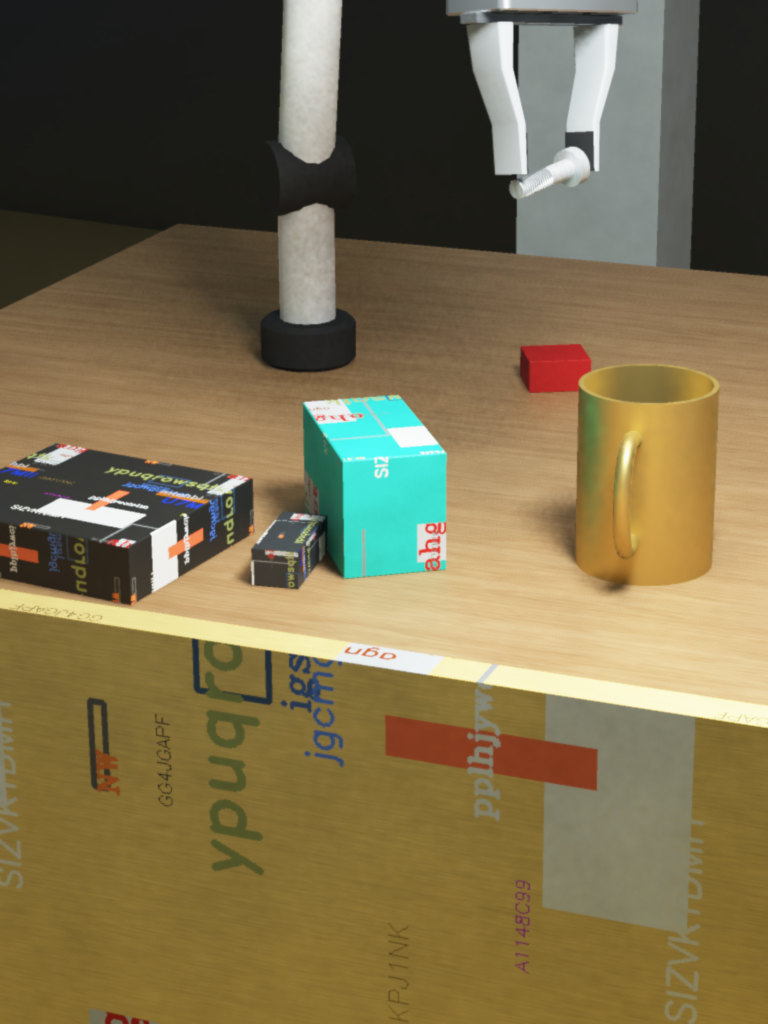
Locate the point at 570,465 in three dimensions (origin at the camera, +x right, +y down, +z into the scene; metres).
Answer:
(0.126, -0.032, 1.669)

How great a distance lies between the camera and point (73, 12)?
194.84 inches

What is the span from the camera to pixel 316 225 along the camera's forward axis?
6.080 feet

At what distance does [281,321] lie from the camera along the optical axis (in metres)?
1.89

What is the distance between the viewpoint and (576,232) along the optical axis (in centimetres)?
290.9

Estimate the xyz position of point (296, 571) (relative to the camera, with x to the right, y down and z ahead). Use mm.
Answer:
(-52, 35, 1454)

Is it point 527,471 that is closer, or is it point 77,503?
point 77,503

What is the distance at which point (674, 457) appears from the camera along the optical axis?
1434 mm

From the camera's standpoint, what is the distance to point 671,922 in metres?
1.03

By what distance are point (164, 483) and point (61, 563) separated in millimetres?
104

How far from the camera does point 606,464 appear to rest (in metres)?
1.44

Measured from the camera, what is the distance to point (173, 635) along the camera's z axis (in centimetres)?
108.1

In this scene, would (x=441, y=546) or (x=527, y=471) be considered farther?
(x=527, y=471)

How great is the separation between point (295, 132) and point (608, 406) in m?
0.49

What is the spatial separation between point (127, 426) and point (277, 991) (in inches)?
27.80

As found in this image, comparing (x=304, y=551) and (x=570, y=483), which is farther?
(x=570, y=483)

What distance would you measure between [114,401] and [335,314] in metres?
0.20
